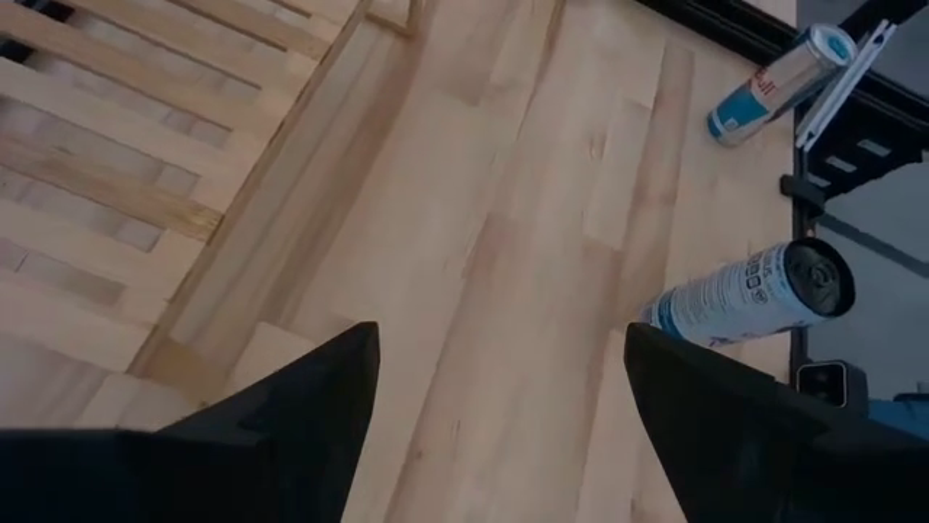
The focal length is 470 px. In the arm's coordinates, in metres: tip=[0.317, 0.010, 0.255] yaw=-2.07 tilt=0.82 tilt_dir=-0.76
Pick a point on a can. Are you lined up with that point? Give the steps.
Can: pixel (775, 292)
Where the gripper would land if lowered vertically: (384, 442)
Error right in the image: about 0.225 m
Error up in the image: about 0.083 m
Image right, in the arm's axes = (cos(yaw), sin(yaw)) = (cos(-2.07), sin(-2.07)) = (-0.479, -0.878)
Image up, in the arm's axes = (-sin(yaw), cos(yaw)) = (0.878, -0.479)
Move = error right * image right + error up * image up = 0.225 * (-0.479, -0.878) + 0.083 * (0.878, -0.479) = (-0.035, -0.237) m
Target = tip + move = (0.317, 0.010) + (-0.035, -0.237) = (0.282, -0.227) m
Distance to move = sqrt((-0.035)^2 + (-0.237)^2) = 0.240 m
Lined up (within 0.02 m)? 0.240 >= 0.02, so no
